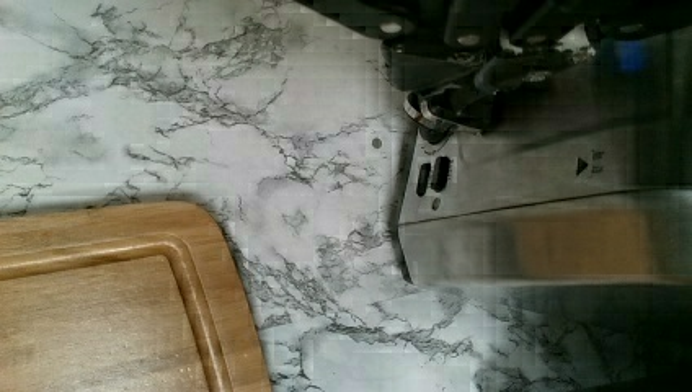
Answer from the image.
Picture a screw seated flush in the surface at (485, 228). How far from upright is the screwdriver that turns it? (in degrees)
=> 85°
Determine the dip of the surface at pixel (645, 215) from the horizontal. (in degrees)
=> 61°
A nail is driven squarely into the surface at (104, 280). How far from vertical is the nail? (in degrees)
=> 1°
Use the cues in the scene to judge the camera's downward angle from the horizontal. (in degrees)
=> 70°
